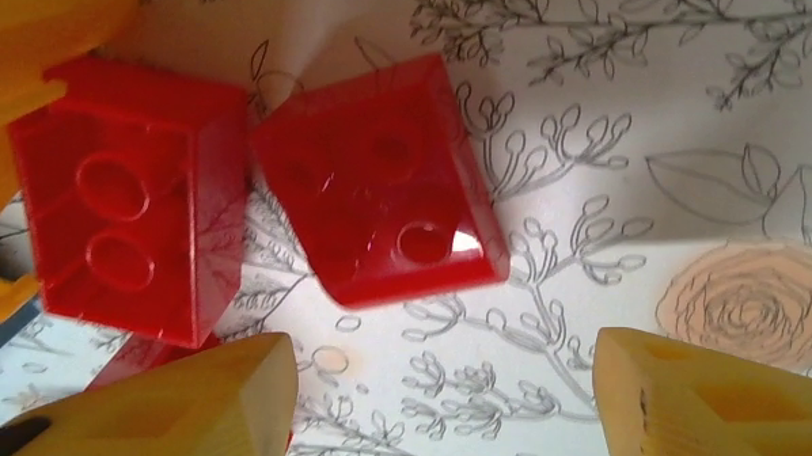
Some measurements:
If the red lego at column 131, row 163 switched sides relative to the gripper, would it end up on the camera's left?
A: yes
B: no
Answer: B
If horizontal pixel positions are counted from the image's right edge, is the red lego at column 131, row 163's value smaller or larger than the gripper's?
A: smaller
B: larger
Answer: B
